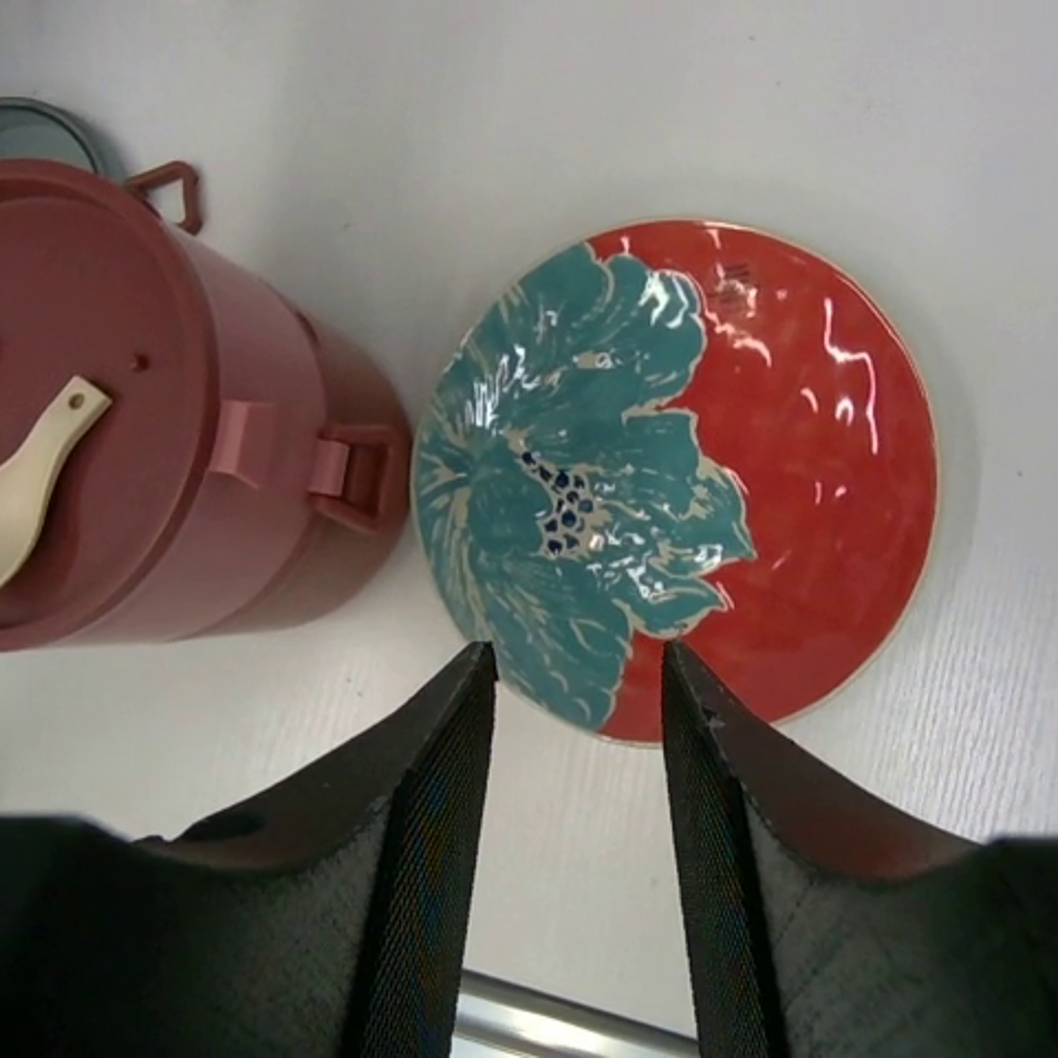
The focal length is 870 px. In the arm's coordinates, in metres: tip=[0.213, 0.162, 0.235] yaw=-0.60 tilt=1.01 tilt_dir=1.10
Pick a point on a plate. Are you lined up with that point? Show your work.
Plate: at (677, 439)
Spot straight below the gripper: (684, 648)
Error right in the image: about 0.000 m
Error up in the image: about 0.087 m
Image right, in the arm's axes = (cos(yaw), sin(yaw)) = (cos(-0.60), sin(-0.60)) = (0.825, -0.565)
Image up, in the arm's axes = (-sin(yaw), cos(yaw)) = (0.565, 0.825)
Move = error right * image right + error up * image up = 0.000 * (0.825, -0.565) + 0.087 * (0.565, 0.825) = (0.049, 0.072) m
Target = tip + move = (0.213, 0.162) + (0.049, 0.072) = (0.262, 0.234) m
Distance to move = sqrt(0.049^2 + 0.072^2) = 0.087 m
Lined up (within 0.02 m)? 0.087 >= 0.02, so no
